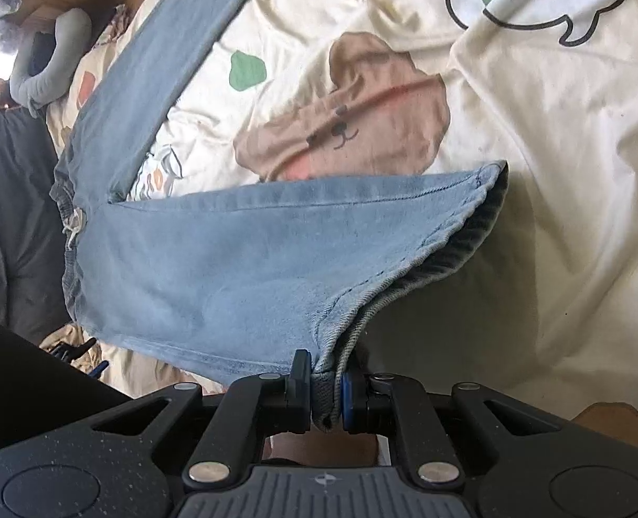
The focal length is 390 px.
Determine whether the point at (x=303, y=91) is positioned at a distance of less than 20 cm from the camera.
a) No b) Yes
a)

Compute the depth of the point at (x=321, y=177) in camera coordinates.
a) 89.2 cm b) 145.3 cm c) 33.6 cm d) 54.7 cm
c)

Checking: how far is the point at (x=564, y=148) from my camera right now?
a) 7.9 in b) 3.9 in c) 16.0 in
a)

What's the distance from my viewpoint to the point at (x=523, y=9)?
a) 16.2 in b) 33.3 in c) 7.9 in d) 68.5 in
c)

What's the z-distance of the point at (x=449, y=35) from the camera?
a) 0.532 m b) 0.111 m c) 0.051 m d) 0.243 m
d)

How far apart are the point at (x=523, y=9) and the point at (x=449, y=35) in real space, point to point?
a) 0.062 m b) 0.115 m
a)

